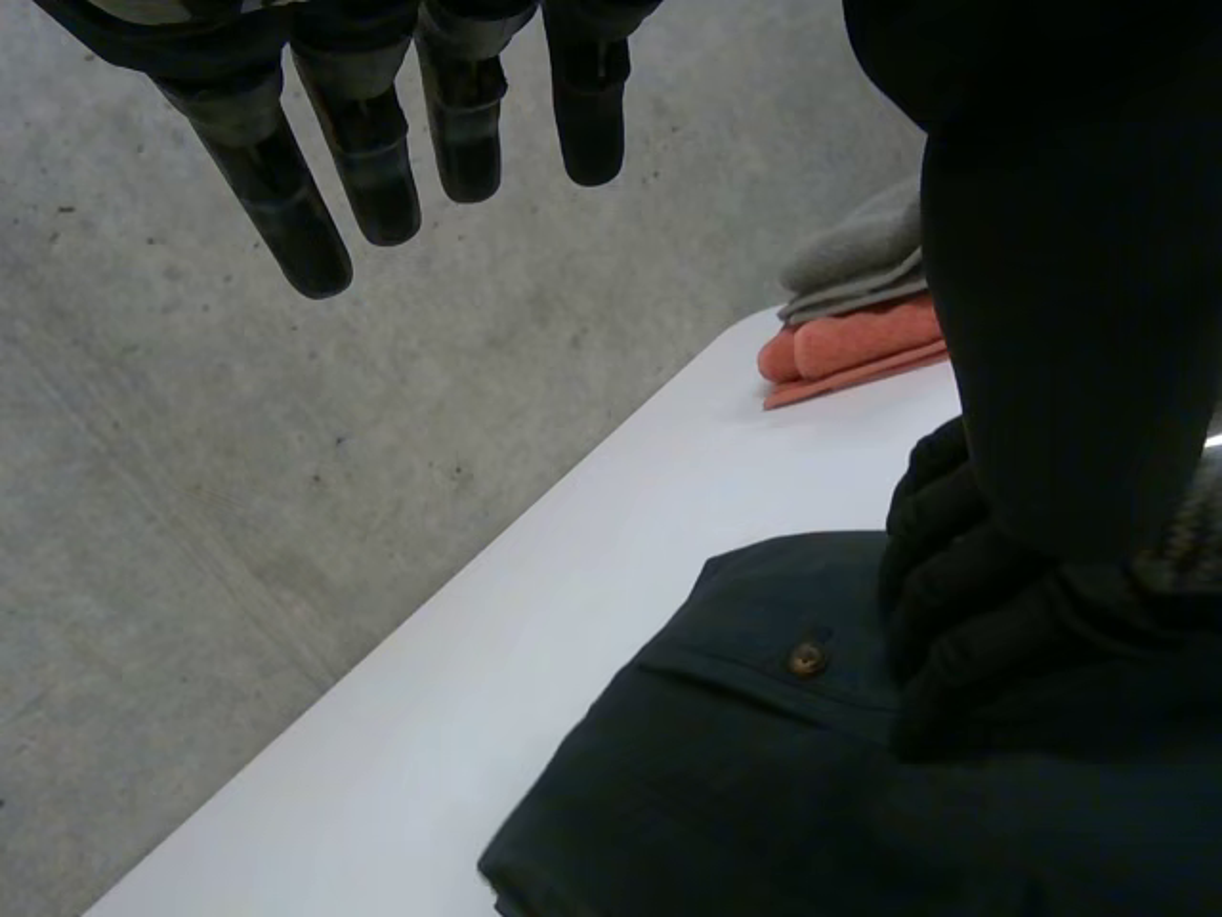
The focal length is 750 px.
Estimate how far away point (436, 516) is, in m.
0.723
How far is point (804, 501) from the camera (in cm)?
47.2
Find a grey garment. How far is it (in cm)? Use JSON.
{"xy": [863, 262], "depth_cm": 56.9}
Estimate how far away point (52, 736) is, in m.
0.539
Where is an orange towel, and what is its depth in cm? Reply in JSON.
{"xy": [837, 352], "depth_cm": 56.8}
